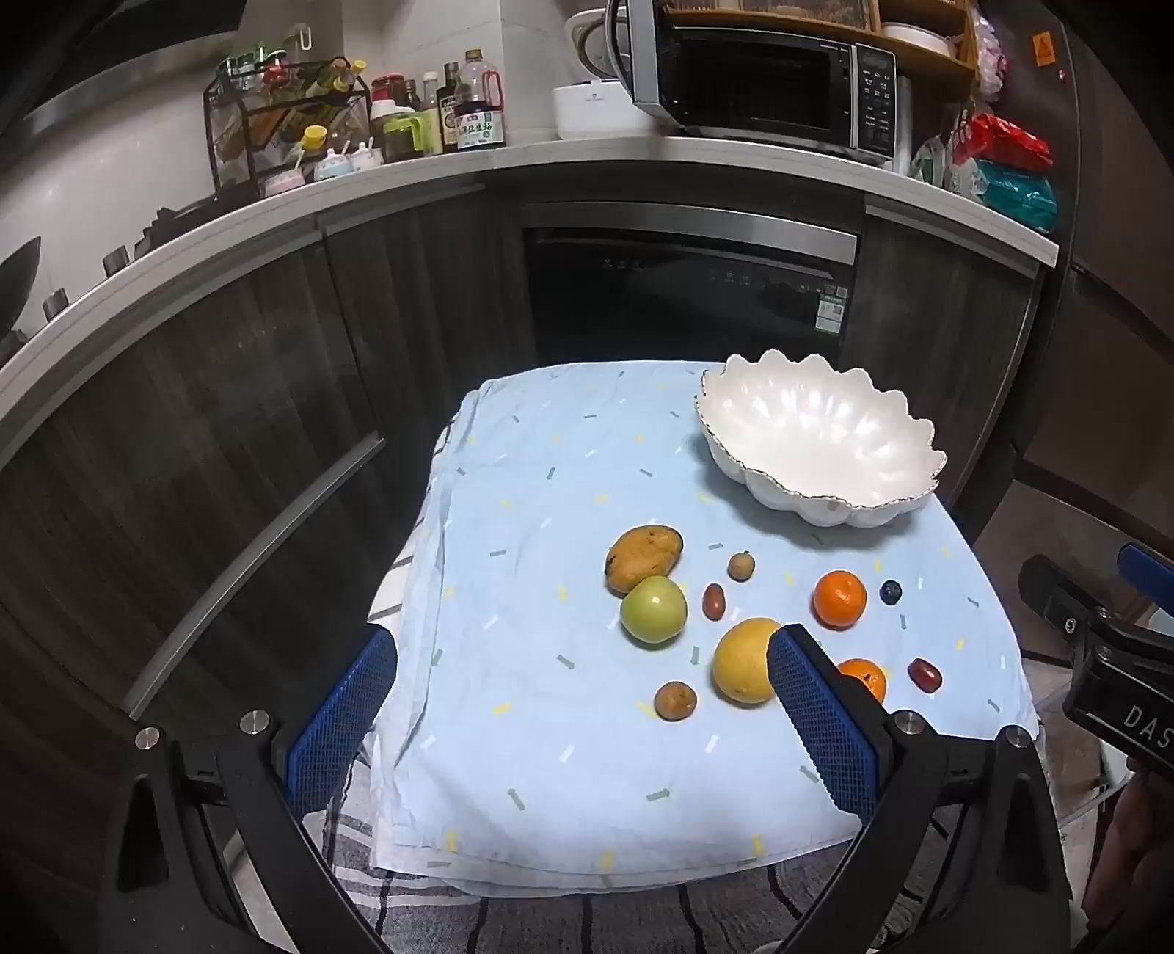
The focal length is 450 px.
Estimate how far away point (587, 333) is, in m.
0.83
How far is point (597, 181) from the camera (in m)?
0.61
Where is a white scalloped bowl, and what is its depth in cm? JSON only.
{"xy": [821, 445], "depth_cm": 47.2}
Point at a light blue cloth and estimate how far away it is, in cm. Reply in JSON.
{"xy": [527, 759], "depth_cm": 25.8}
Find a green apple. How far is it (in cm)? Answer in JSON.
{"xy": [654, 610], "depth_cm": 29.8}
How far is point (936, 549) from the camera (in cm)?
34.9
